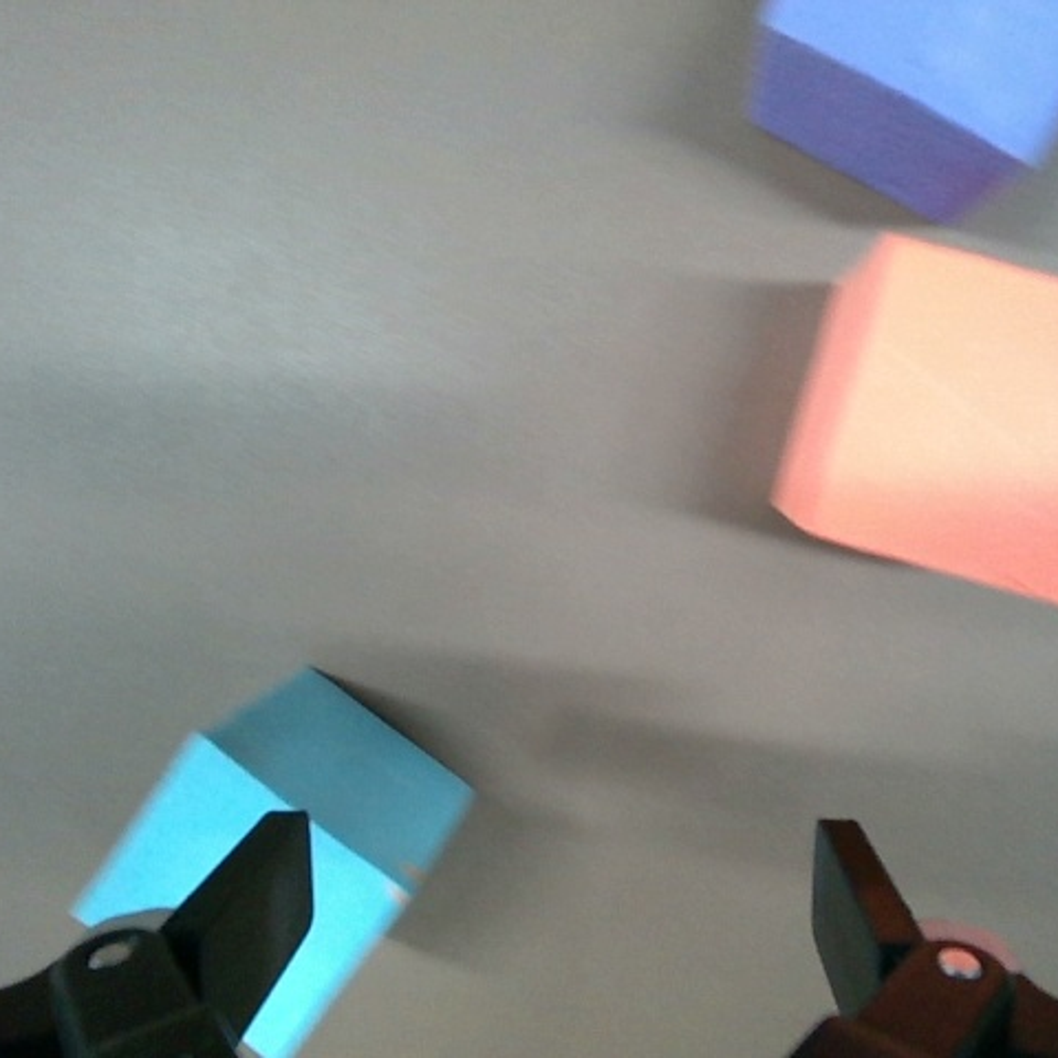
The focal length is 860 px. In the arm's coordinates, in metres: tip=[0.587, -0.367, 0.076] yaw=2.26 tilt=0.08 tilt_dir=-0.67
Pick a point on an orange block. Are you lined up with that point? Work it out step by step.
Orange block: at (986, 395)
Going straight down, the gripper lands at: (604, 723)
Error right in the picture ≈ 0.085 m
Error up in the picture ≈ 0.088 m
Picture right, in the arm's axes = (cos(yaw), sin(yaw)) = (cos(2.26), sin(2.26)) = (-0.636, 0.772)
Picture up, in the arm's axes = (-sin(yaw), cos(yaw)) = (-0.772, -0.636)
Move = error right · picture right + error up · picture up = 0.085 · (-0.636, 0.772) + 0.088 · (-0.772, -0.636) = (-0.122, 0.010) m
New position = tip + move = (0.587, -0.367) + (-0.122, 0.010) = (0.465, -0.357) m
Length of the move = √((-0.122)² + 0.010²) = 0.122 m
Lined up (within 0.02 m)? 0.122 ≥ 0.02, so no
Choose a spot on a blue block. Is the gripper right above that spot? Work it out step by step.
Blue block: at (931, 100)
Going straight down, the gripper lands at: (604, 723)
Error right in the picture ≈ 0.073 m
Error up in the picture ≈ 0.146 m
Picture right, in the arm's axes = (cos(yaw), sin(yaw)) = (cos(2.26), sin(2.26)) = (-0.636, 0.772)
Picture up, in the arm's axes = (-sin(yaw), cos(yaw)) = (-0.772, -0.636)
Move = error right · picture right + error up · picture up = 0.073 · (-0.636, 0.772) + 0.146 · (-0.772, -0.636) = (-0.159, -0.036) m
New position = tip + move = (0.587, -0.367) + (-0.159, -0.036) = (0.428, -0.403) m
Length of the move = √((-0.159)² + (-0.036)²) = 0.163 m
Lined up (within 0.02 m)? 0.163 ≥ 0.02, so no
